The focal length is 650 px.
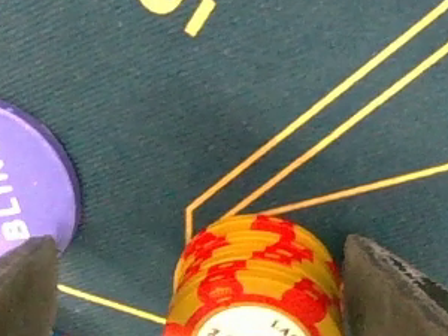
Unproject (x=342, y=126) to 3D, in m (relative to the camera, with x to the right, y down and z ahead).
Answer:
(0.025, -0.009, 0.139)

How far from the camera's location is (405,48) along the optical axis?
0.431ft

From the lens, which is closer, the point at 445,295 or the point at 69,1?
the point at 445,295

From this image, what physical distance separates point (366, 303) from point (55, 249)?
2.79 inches

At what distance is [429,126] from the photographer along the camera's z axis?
0.137m

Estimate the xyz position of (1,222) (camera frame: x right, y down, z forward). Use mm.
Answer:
(-55, 13, 157)

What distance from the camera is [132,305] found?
0.545ft

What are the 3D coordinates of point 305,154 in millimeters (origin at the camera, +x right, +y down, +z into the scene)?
(18, -3, 143)

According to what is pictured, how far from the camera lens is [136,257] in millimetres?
160

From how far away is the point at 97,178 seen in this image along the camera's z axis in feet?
0.502

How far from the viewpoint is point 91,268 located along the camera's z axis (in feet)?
0.536

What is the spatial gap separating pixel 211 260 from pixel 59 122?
4.7cm

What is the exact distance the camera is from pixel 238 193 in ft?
0.489

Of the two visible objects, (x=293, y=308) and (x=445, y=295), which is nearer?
(x=445, y=295)

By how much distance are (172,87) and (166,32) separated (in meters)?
0.012

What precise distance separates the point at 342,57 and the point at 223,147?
0.107ft

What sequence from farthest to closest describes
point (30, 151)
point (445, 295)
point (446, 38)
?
point (30, 151) → point (446, 38) → point (445, 295)

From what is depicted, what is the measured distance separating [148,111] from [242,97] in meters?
0.021

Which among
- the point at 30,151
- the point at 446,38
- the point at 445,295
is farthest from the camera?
the point at 30,151

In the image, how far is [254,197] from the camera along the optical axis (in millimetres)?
149

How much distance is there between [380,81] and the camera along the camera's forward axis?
0.441 feet
